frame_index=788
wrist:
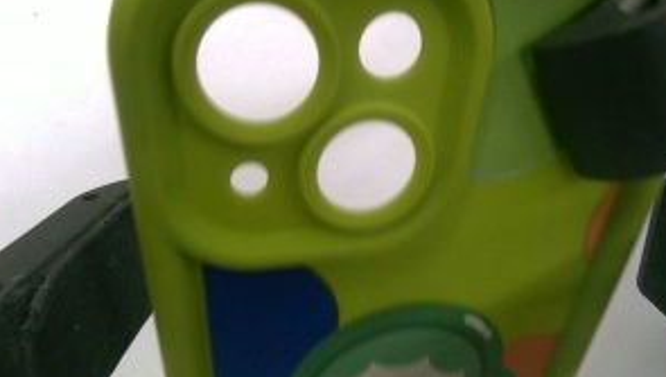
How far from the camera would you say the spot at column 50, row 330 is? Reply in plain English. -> That's 6 centimetres.
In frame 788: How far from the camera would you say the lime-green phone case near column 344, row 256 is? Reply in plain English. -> The depth is 7 centimetres.
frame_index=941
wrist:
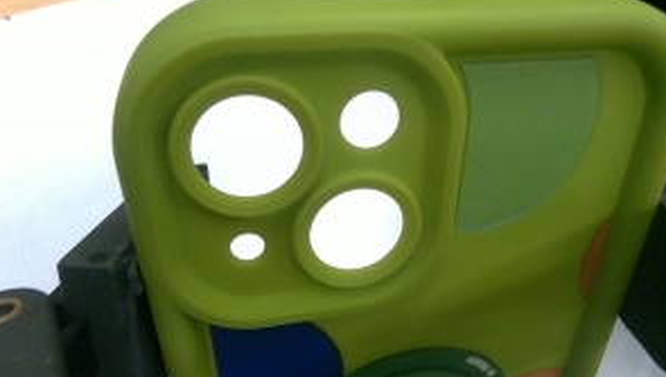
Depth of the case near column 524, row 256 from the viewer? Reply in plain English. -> I'd estimate 7 centimetres.
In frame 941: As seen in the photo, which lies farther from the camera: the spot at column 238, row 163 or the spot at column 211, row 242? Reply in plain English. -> The spot at column 238, row 163.
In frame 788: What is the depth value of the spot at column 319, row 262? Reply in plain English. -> I'd estimate 7 centimetres.
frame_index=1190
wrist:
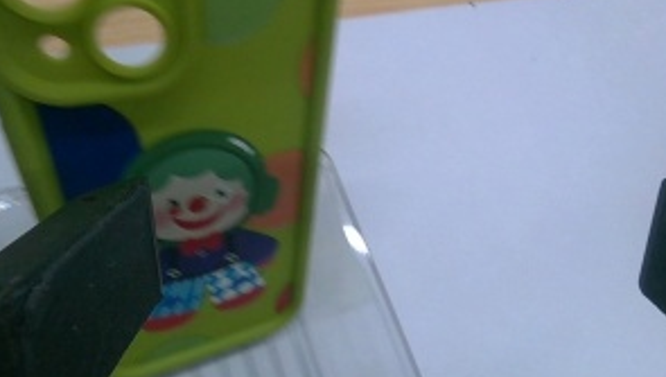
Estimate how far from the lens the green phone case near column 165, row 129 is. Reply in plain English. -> It's about 12 centimetres away.
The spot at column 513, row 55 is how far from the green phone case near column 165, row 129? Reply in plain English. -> Roughly 27 centimetres.
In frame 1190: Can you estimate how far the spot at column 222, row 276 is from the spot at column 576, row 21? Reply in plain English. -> Approximately 33 centimetres.
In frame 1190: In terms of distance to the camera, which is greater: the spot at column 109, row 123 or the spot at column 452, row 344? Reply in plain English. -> It's the spot at column 452, row 344.
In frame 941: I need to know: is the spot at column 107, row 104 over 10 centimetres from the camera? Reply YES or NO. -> YES
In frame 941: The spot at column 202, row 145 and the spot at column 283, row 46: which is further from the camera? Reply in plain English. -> The spot at column 202, row 145 is the more distant one.
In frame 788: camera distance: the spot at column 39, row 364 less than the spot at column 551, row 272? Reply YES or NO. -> YES
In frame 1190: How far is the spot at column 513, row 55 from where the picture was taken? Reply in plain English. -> It's about 32 centimetres away.
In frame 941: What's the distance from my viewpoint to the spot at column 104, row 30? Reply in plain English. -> Estimated at 35 centimetres.
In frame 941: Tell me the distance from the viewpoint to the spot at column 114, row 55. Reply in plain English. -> That's 34 centimetres.
